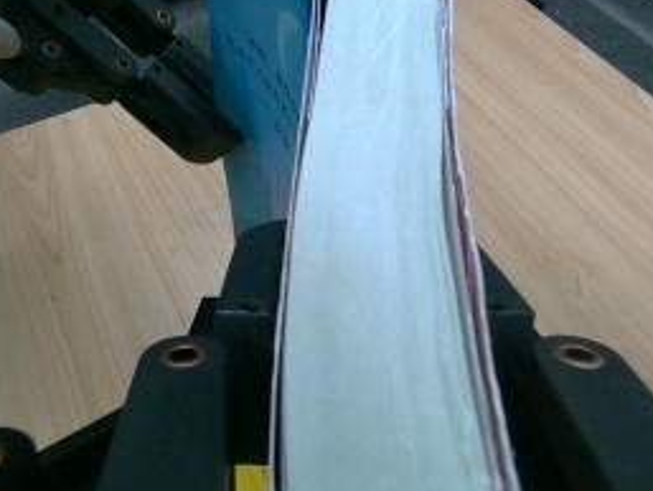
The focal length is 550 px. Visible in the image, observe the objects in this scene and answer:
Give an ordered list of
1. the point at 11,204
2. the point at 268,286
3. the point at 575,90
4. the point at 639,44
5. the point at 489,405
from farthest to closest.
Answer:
the point at 639,44, the point at 575,90, the point at 11,204, the point at 268,286, the point at 489,405

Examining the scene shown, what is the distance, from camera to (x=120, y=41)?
0.195m

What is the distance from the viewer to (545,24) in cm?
51.3

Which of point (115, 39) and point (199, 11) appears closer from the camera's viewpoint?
point (115, 39)

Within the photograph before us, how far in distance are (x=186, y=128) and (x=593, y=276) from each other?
0.284 meters

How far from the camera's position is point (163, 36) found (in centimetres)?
19.0

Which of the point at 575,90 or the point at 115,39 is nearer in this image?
the point at 115,39

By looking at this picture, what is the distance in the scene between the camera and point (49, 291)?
13.49 inches

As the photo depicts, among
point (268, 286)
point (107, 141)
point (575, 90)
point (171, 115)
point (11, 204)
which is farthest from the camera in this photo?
point (575, 90)

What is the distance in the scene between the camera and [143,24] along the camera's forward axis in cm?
18.7

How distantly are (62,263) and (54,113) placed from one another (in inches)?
43.05

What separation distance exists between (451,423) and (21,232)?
0.379 m

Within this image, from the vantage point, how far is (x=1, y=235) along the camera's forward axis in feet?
1.198

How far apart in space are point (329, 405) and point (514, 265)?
0.324 metres

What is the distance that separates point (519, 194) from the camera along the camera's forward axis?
1.304ft

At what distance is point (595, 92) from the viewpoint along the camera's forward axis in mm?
460

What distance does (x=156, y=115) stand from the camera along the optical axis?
0.193 m

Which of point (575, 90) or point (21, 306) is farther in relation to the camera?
point (575, 90)

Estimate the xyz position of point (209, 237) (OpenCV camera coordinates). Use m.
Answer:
(-0.079, -0.005, 0.370)

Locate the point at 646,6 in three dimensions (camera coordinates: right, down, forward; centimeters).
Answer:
(84.4, -63.2, 146.9)

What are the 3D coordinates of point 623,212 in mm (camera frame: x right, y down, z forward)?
(207, -23, 391)

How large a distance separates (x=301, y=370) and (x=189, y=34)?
1.509 metres

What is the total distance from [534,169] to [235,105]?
0.290 meters
